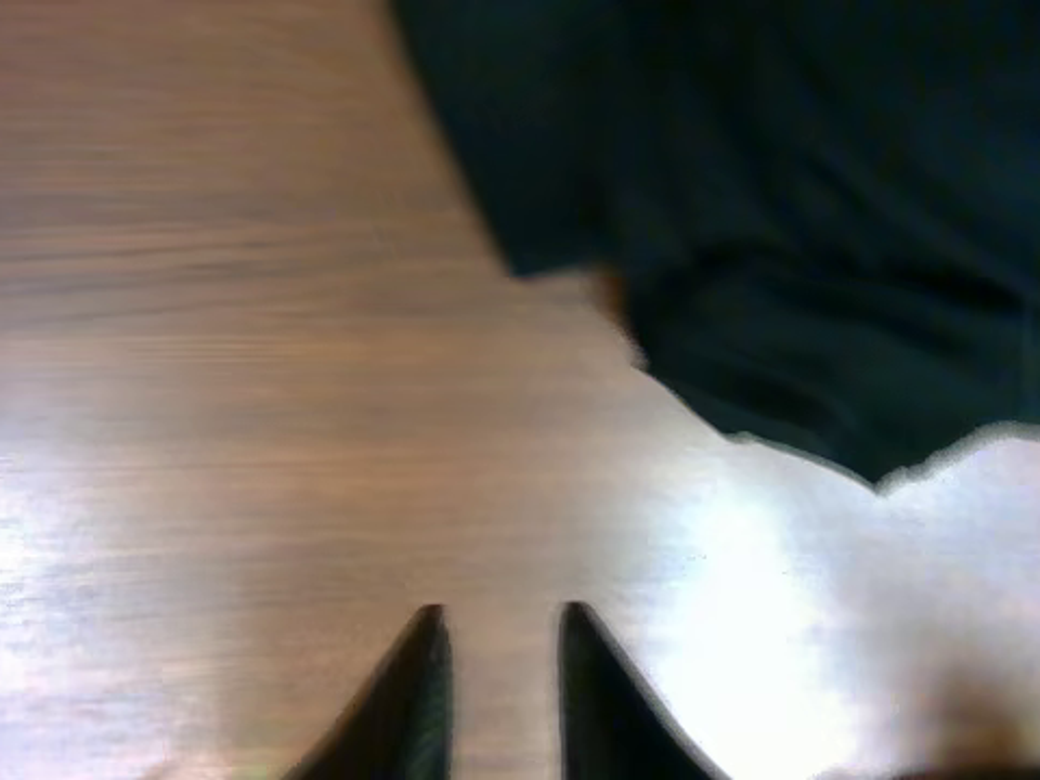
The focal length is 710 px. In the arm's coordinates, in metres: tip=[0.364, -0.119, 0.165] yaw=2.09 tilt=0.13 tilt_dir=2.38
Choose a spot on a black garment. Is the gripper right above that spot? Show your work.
Black garment: pixel (878, 185)
Going straight down, the gripper lands at: (449, 288)
Offset right in the picture ~ 0.147 m
Offset up in the picture ~ 0.038 m
Picture right, in the arm's axes = (cos(yaw), sin(yaw)) = (cos(2.09), sin(2.09)) = (-0.496, 0.868)
Picture up, in the arm's axes = (-sin(yaw), cos(yaw)) = (-0.868, -0.496)
Move = offset right * picture right + offset up * picture up = 0.147 * (-0.496, 0.868) + 0.038 * (-0.868, -0.496) = (-0.106, 0.109) m
Target = tip + move = (0.364, -0.119) + (-0.106, 0.109) = (0.258, -0.010) m
Distance to move = sqrt((-0.106)**2 + 0.109**2) = 0.152 m
Lined up (within 0.02 m)? 0.152 >= 0.02, so no
